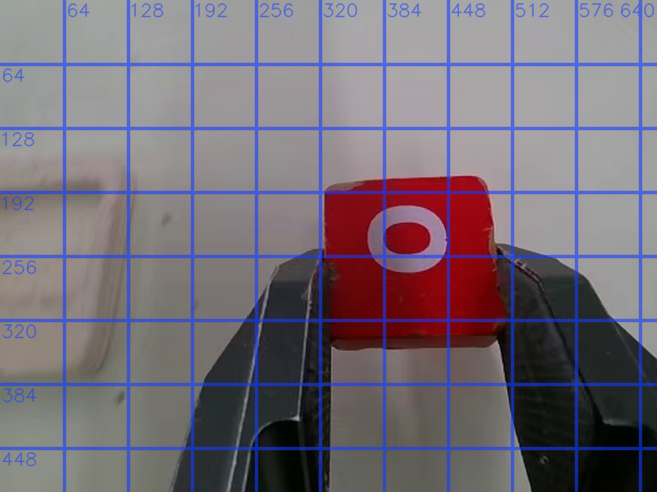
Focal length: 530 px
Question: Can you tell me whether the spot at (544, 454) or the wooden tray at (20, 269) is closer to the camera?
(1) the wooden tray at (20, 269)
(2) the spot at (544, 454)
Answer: 2

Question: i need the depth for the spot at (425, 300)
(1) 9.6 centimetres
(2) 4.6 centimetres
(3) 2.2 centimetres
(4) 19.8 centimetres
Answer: 1

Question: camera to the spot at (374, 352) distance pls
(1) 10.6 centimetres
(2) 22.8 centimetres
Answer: 1

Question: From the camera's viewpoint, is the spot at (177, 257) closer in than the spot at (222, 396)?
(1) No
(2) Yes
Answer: 1

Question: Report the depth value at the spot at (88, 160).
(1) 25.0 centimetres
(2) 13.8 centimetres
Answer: 2

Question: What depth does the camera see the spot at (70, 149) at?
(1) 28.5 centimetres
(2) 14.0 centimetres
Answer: 2

